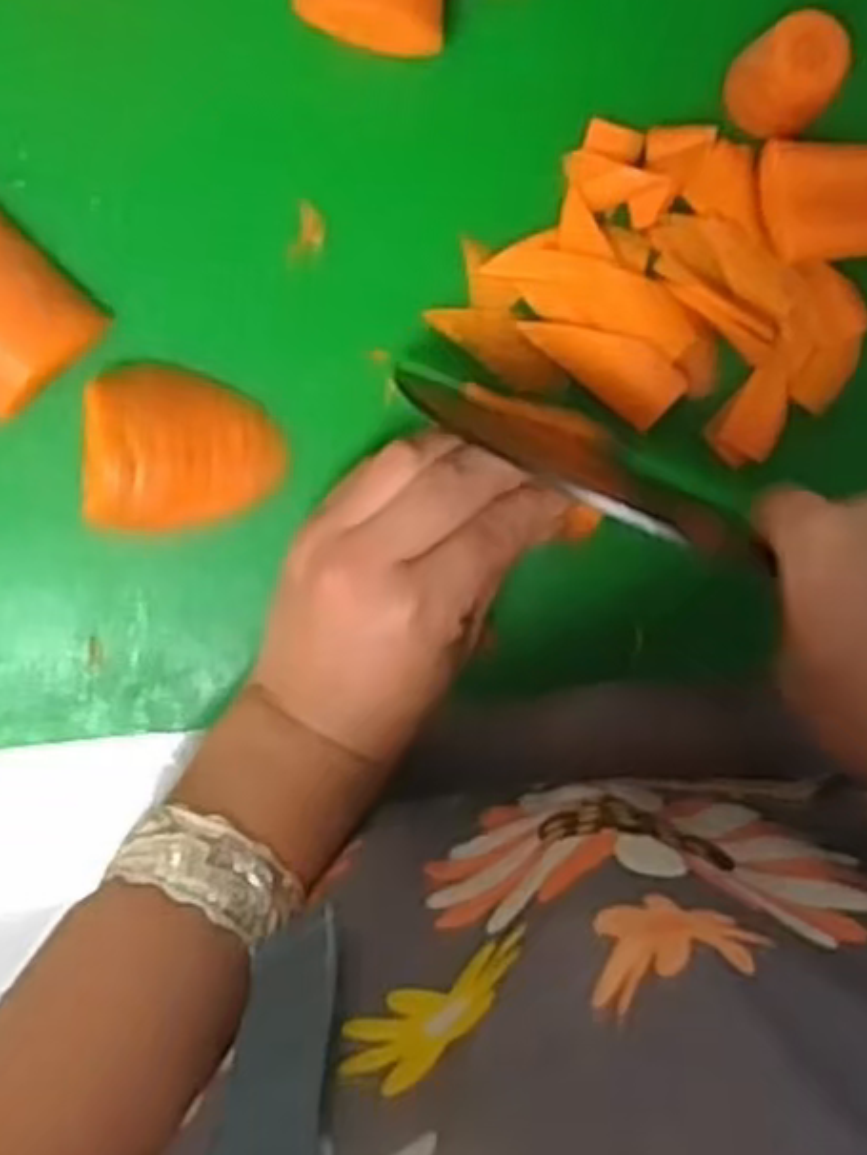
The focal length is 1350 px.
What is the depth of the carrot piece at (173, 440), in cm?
45.4
